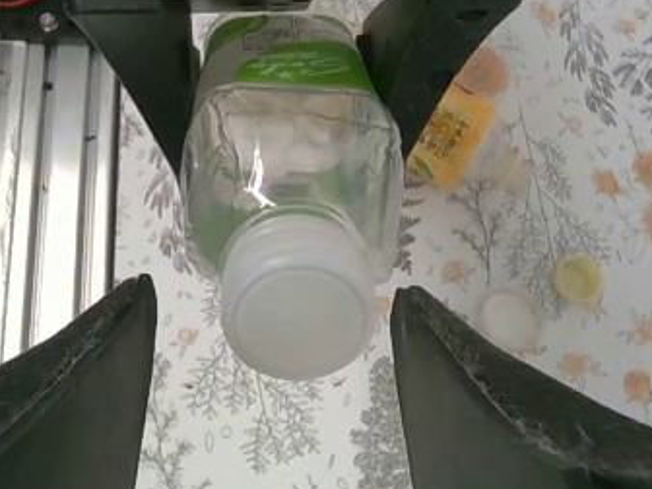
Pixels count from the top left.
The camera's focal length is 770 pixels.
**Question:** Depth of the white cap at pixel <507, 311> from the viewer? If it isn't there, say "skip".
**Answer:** About 19.8 inches from the camera.

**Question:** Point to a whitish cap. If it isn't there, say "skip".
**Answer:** <297, 321>

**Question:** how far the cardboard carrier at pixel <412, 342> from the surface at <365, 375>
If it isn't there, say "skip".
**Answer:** skip

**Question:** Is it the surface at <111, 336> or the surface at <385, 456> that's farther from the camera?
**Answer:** The surface at <385, 456> lies farther out.

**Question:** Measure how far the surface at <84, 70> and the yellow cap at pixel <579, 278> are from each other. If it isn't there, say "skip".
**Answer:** I get 14.3 inches.

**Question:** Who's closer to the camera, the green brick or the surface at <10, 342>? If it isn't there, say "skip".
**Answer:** skip

